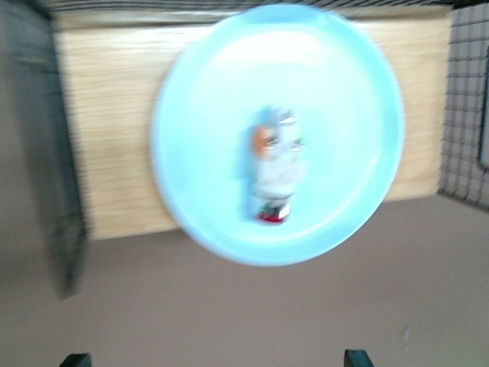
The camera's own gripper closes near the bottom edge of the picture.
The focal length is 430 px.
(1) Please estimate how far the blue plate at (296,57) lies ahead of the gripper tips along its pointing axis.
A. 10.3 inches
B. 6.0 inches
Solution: B
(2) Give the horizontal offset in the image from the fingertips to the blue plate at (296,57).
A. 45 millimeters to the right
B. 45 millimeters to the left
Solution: A
